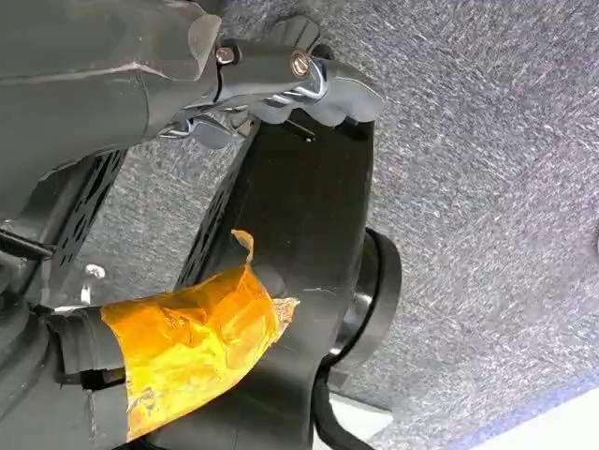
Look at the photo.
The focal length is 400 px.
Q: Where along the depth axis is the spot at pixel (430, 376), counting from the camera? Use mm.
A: 1316 millimeters
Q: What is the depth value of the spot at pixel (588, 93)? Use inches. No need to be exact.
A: 32 inches
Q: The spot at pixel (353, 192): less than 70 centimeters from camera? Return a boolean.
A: True
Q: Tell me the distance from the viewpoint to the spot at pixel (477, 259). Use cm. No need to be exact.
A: 104 centimeters
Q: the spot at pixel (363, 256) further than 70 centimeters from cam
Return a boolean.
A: False
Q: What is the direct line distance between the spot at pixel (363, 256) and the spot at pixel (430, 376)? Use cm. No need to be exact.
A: 117 centimeters
